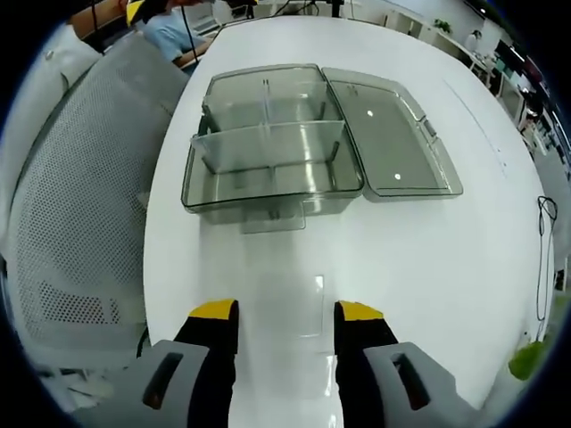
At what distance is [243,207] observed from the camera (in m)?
0.110

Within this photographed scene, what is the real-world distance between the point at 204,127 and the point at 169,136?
9.2 centimetres

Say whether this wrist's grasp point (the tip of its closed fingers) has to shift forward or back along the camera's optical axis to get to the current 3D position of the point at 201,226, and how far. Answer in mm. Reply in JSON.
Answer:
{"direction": "forward", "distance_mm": 23}

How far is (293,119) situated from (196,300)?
0.640ft

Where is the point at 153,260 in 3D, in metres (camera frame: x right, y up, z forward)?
(-0.123, -0.039, 0.140)

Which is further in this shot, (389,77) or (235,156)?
(389,77)

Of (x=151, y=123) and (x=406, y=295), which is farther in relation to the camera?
(x=151, y=123)

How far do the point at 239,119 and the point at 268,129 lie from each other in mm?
90

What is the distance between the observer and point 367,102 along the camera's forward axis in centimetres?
15.6

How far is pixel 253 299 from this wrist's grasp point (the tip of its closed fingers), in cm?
2.8

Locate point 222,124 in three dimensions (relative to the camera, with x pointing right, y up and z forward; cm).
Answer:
(-6.7, 9.9, 17.4)

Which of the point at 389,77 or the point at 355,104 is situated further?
the point at 389,77

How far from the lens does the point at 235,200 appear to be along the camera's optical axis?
0.104m

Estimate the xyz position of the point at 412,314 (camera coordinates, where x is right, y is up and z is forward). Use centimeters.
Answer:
(10.7, -8.1, 11.7)

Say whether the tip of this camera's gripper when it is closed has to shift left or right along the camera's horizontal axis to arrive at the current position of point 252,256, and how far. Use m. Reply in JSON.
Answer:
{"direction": "left", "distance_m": 0.029}

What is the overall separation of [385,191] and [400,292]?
3.31 inches

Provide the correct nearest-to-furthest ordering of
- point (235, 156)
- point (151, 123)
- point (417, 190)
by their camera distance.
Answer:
1. point (417, 190)
2. point (235, 156)
3. point (151, 123)

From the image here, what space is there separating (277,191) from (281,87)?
12.8cm

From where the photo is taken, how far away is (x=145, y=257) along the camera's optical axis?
5.56 inches

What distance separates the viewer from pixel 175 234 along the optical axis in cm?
14.8

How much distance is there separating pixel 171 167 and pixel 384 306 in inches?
9.46

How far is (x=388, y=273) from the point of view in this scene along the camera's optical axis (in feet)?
0.428

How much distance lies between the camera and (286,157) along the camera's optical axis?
0.511 feet

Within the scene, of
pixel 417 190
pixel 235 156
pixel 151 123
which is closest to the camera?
pixel 417 190

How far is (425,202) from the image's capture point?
147 mm

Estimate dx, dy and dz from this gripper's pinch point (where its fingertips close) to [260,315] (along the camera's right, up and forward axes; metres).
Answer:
(-0.023, -0.010, 0.000)

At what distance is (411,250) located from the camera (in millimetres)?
135
